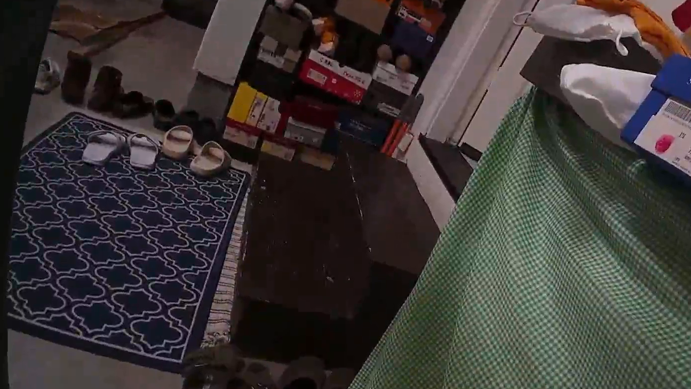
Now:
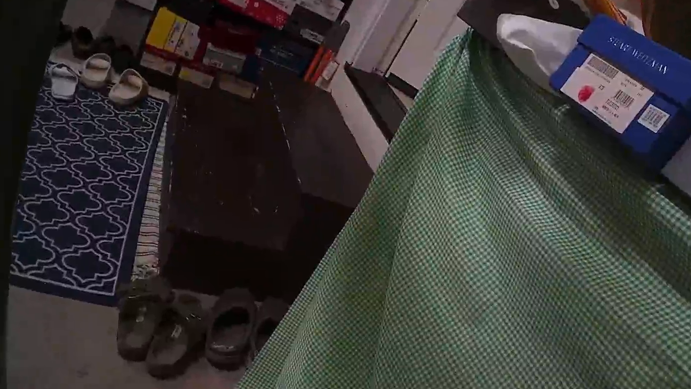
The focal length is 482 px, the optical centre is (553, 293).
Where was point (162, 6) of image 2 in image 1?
[242, 82]
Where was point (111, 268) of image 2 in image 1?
[180, 335]
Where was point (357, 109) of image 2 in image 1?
[431, 179]
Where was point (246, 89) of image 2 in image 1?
[325, 161]
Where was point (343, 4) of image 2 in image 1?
[417, 78]
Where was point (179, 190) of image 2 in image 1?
[253, 259]
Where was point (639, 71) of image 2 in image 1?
out of view
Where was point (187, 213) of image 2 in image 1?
[259, 282]
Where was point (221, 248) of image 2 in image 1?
[292, 317]
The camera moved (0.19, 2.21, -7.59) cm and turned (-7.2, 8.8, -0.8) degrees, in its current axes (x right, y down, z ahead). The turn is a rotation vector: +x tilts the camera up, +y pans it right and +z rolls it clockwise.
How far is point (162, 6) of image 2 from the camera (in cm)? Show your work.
In image 1: (242, 82)
Lens distortion: too large to triangulate
Depth ~ 153.9 cm
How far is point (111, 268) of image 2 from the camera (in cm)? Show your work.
In image 1: (180, 335)
Lens distortion: too large to triangulate
Depth ~ 98.9 cm
